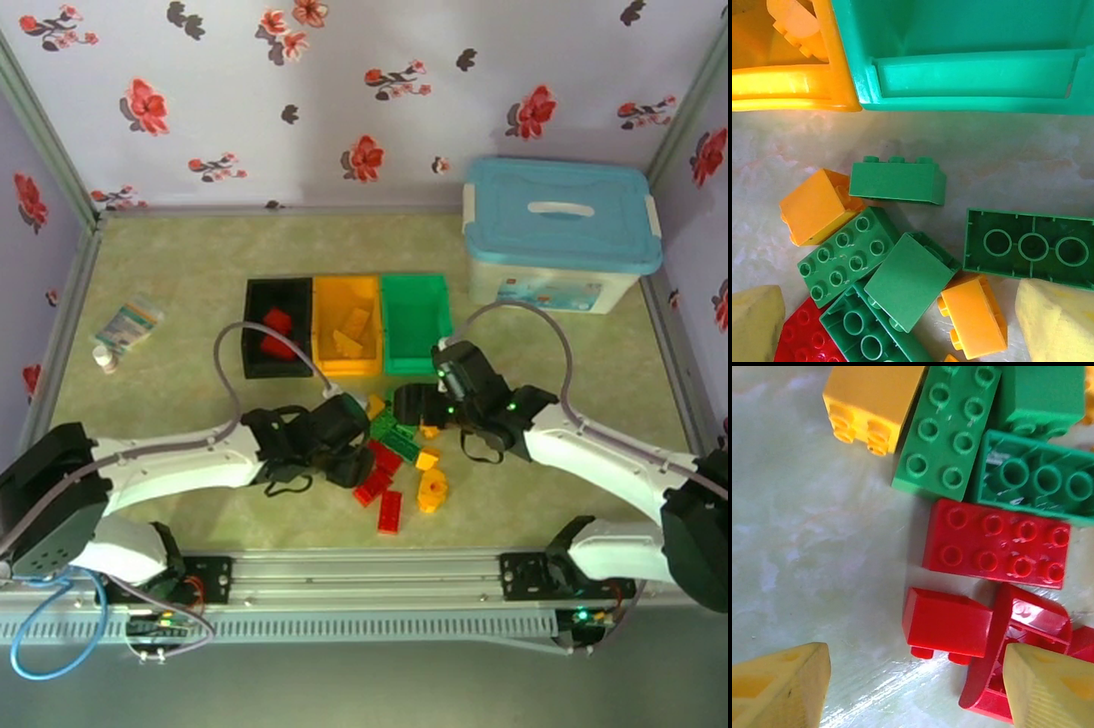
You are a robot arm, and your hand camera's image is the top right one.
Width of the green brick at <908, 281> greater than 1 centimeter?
yes
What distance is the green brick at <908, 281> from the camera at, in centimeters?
approximately 14.6 centimeters
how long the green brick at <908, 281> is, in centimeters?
approximately 4.7 centimeters
